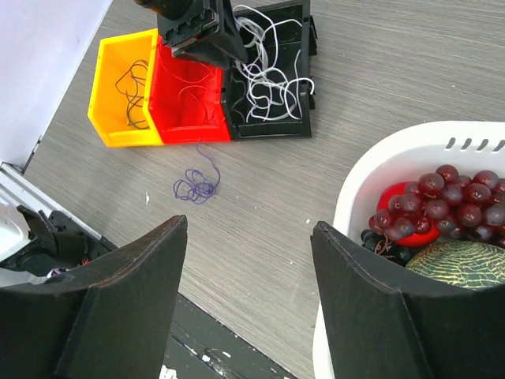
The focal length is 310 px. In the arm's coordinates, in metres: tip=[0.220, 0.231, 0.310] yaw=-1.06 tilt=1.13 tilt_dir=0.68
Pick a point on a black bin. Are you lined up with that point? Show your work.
Black bin: pixel (232, 96)
Spot straight below the gripper: (327, 249)
Gap right in the picture: about -0.113 m
Gap up in the picture: about 0.211 m
Picture right, in the arm's axes = (cos(yaw), sin(yaw)) = (cos(-1.06), sin(-1.06)) = (0.489, -0.872)
Picture up, in the arm's axes = (-sin(yaw), cos(yaw)) = (0.872, 0.489)
Move = gap right * picture right + gap up * picture up = -0.113 * (0.489, -0.872) + 0.211 * (0.872, 0.489) = (0.129, 0.202) m
Target = tip + move = (0.220, 0.231) + (0.129, 0.202) = (0.349, 0.433) m
Distance to move = sqrt(0.129^2 + 0.202^2) = 0.240 m
Lined up (within 0.02 m)? 0.240 >= 0.02, so no
